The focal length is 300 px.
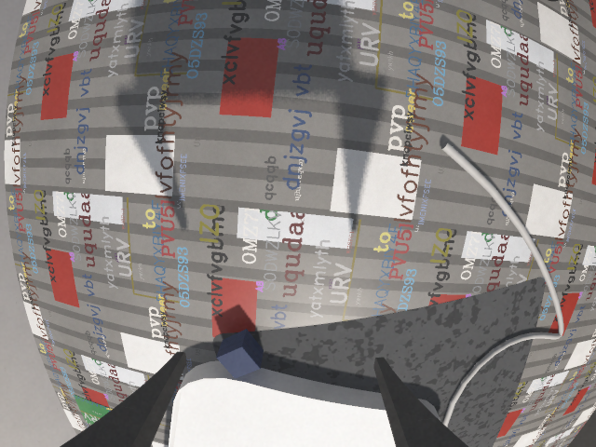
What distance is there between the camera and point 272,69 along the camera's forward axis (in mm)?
175

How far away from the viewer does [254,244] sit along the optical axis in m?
0.202

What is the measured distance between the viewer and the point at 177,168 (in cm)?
18.9

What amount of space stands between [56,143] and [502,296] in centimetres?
39.0

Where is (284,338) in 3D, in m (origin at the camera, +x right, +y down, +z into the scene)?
(-0.010, 0.088, 0.220)

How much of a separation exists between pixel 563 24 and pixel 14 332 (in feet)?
2.844

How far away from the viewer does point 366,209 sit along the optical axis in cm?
19.6

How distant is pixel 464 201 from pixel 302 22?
0.541 ft

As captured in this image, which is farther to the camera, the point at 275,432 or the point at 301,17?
the point at 275,432

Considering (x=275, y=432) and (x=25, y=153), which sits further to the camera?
(x=275, y=432)

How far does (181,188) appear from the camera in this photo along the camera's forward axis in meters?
0.193

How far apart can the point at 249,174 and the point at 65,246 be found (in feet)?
0.567

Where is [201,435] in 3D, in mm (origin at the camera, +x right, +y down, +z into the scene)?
(-99, 218, 249)

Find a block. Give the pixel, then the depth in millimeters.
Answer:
(240, 354), 197 millimeters

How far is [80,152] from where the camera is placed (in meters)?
0.185

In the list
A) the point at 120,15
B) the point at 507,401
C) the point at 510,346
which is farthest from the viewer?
the point at 507,401

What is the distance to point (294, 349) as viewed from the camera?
222mm

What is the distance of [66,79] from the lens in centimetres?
17.1
